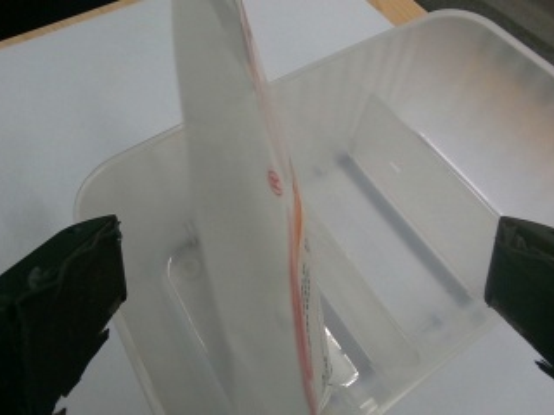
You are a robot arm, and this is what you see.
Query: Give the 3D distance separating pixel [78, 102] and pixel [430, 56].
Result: 25.8 centimetres.
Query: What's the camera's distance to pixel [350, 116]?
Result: 24.1 centimetres.
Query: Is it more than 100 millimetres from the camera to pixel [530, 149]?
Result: Yes.
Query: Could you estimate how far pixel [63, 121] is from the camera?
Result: 28.5 centimetres.
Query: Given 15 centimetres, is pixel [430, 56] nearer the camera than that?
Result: No.
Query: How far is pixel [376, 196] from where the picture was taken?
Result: 26.1 centimetres.
